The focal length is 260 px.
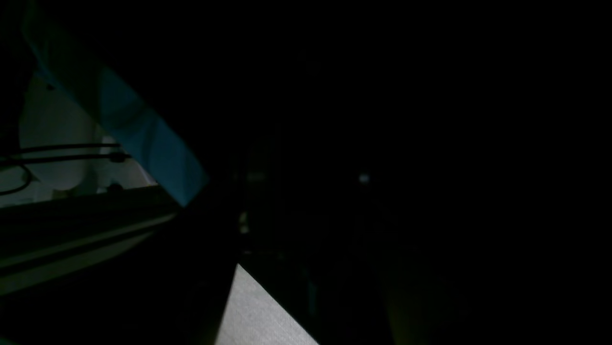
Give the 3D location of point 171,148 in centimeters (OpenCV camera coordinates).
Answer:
(-8.7, -1.6, 16.8)

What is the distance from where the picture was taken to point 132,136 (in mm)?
183

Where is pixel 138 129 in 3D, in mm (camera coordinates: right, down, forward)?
(-115, -30, 179)

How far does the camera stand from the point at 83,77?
0.20 meters

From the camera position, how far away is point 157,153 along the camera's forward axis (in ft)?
0.57

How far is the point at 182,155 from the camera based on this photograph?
16.4 cm

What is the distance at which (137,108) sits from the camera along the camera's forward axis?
0.18 metres

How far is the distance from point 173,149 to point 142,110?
0.04 m

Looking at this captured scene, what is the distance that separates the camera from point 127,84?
0.594 feet

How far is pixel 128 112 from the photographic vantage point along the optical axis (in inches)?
7.16

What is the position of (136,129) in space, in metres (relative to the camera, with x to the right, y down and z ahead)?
(-0.118, -0.030, 0.180)

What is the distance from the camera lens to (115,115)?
0.617 ft

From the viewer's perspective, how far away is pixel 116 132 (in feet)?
0.62
